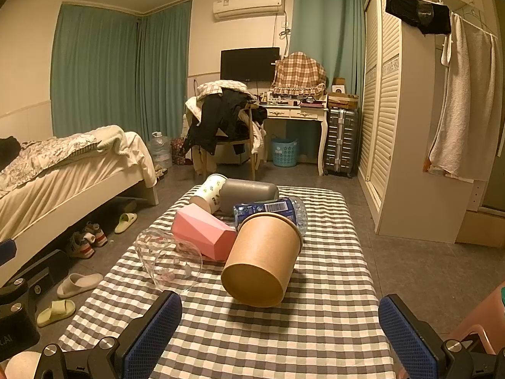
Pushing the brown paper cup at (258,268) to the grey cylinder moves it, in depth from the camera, farther
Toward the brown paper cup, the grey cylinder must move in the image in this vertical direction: down.
